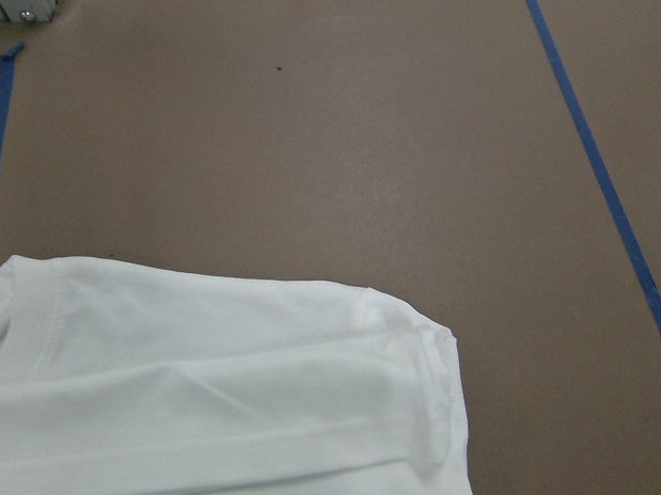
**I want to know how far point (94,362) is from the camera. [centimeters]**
26.4 cm

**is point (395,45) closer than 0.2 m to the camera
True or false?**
False

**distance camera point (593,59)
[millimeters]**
388 mm

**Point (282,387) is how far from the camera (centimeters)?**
26.6 cm

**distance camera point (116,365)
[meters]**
0.264 m

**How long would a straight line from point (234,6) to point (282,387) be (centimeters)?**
29.0 cm

